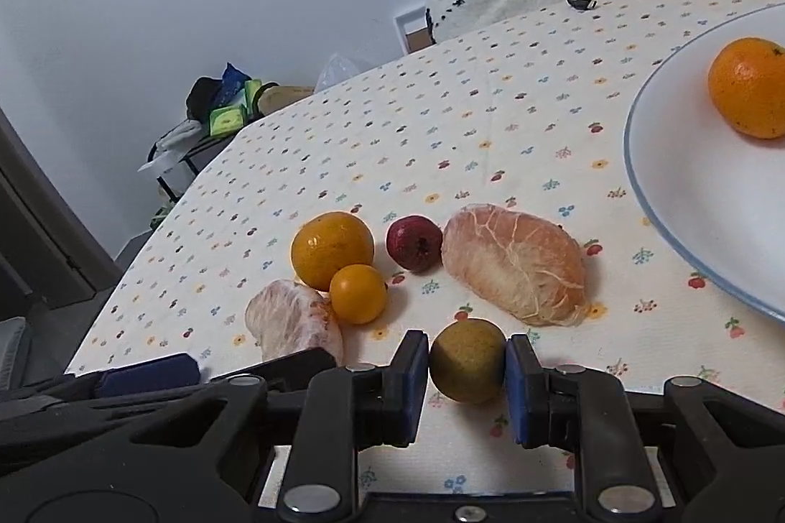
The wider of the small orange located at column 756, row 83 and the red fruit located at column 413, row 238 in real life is the small orange.
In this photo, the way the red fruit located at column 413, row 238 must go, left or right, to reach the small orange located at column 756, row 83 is right.
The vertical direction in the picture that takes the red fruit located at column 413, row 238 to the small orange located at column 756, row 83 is up.
